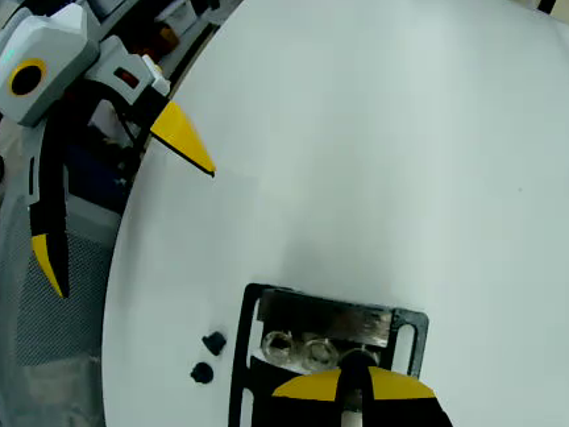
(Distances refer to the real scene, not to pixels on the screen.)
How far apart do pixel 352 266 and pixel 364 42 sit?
0.822ft

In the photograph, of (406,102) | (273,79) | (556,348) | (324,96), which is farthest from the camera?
(273,79)

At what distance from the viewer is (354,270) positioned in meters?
0.19

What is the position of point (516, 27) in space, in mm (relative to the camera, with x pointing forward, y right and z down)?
(228, 305, -288)

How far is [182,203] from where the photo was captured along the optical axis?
0.26 meters

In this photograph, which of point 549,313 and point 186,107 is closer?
point 549,313

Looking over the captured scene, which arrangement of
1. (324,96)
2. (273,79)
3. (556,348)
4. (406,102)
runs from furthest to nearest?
(273,79)
(324,96)
(406,102)
(556,348)

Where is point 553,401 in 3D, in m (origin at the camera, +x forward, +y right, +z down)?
(0.103, 0.206, 0.151)

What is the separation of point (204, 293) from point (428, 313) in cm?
17.6

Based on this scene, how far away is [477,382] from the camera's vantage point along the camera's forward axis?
0.14 meters

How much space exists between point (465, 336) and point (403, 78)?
0.791 feet

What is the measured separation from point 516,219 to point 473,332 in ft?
0.32

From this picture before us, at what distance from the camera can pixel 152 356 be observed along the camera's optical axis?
219 millimetres

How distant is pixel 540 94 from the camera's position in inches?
7.44

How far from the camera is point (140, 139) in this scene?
4.382 ft

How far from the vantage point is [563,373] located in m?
0.11

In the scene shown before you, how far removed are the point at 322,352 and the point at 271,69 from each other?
0.934 feet

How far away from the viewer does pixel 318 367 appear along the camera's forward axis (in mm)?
133

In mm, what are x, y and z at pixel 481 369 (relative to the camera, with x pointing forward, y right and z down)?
(139, 136, 112)

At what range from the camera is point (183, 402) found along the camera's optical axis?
0.645ft

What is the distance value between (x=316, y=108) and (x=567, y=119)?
0.28 metres

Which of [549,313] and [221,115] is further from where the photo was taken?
[221,115]

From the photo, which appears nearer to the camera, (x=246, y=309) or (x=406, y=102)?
(x=246, y=309)
